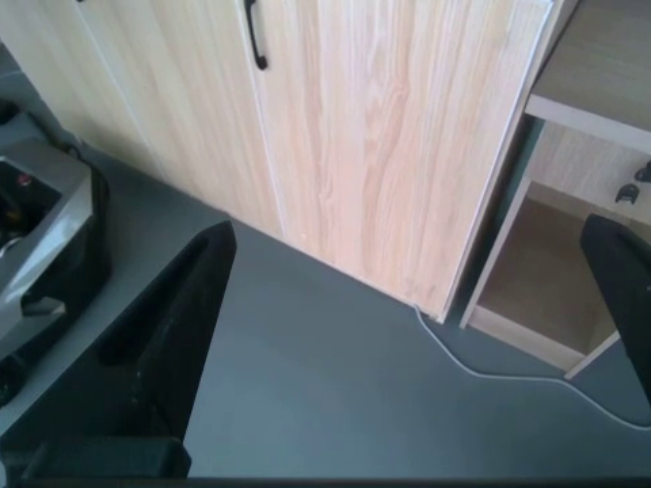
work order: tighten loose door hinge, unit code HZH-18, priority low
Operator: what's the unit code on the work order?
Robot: HZH-18
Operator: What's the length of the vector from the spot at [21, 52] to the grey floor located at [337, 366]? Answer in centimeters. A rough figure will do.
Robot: The spot at [21, 52] and the grey floor located at [337, 366] sit about 103 cm from each other.
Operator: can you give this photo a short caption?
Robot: wooden cabinets seen from a robot gripper
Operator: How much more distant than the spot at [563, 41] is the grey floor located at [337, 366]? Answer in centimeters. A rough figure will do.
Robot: The distance from the camera to the grey floor located at [337, 366] exceeds that to the spot at [563, 41] by 44 cm.
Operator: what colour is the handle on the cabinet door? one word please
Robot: black
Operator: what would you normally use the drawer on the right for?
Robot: storing small items
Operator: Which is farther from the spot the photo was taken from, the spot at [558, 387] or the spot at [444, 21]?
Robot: Out of the spot at [558, 387] and the spot at [444, 21], the one further from the camera is the spot at [558, 387].
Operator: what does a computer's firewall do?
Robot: blocks unwanted network traffic
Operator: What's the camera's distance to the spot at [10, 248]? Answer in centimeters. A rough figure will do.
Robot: In camera coordinates, the spot at [10, 248] has a depth of 98 cm.
